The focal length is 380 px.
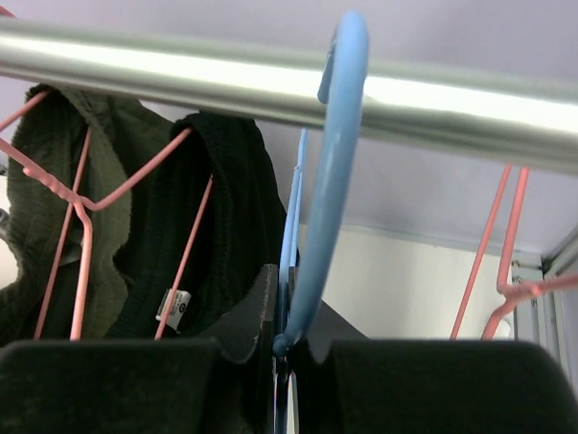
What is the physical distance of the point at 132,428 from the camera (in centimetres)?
2.9

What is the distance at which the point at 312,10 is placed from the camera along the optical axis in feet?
1.290

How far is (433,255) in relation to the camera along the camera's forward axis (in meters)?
0.639

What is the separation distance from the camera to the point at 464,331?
560 mm

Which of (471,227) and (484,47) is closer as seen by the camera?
(484,47)

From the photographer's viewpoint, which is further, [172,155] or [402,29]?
[402,29]

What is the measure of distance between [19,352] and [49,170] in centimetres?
40.3

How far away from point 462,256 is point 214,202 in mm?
485

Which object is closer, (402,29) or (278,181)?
(402,29)

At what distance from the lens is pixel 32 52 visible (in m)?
0.120

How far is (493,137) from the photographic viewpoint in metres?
0.082

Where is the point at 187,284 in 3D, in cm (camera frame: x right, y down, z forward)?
(-8.6, 5.7, 31.6)

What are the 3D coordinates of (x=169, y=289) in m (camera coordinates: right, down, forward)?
(-0.099, 0.060, 0.308)

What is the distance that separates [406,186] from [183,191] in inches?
14.68

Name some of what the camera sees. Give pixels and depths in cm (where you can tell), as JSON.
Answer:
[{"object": "rail", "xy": [170, 72], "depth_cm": 10.6}, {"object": "blue hanger", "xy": [336, 164]}]

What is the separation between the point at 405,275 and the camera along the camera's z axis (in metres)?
0.623

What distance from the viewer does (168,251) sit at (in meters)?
0.323

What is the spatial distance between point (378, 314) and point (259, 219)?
1.078 ft
